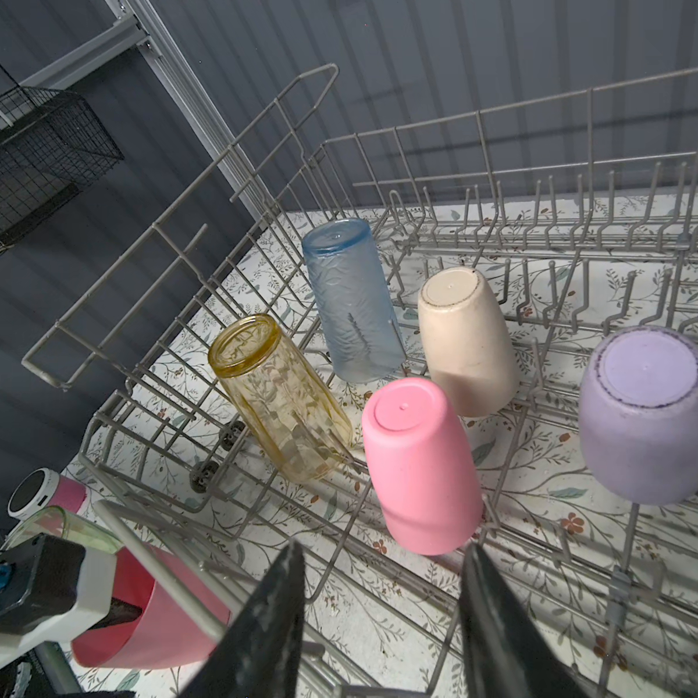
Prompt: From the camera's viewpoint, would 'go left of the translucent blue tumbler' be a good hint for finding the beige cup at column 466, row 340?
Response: no

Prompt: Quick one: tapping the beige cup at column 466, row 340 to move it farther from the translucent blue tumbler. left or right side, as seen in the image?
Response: left

